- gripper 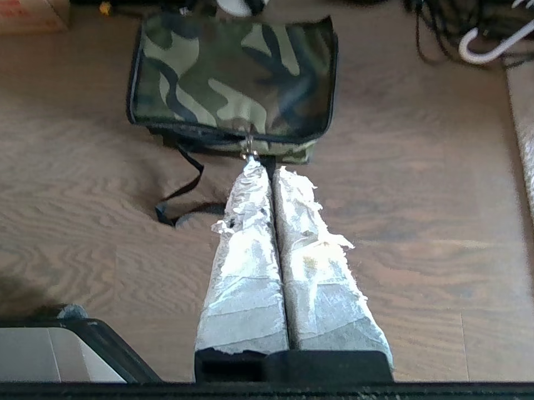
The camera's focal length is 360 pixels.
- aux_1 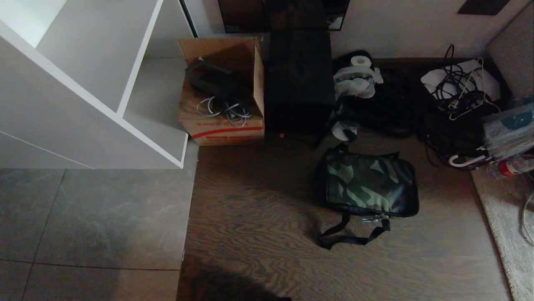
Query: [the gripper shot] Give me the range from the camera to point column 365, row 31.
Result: 74.3 centimeters
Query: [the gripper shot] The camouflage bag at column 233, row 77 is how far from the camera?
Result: 53.2 centimeters
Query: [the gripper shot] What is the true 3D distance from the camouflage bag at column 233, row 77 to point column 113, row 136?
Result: 30.5 centimeters
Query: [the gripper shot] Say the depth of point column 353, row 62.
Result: 72.9 centimeters
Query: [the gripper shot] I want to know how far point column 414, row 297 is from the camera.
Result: 64.2 centimeters
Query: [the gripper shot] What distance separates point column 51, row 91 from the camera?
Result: 70.8 centimeters
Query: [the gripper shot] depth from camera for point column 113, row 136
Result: 69.0 centimeters
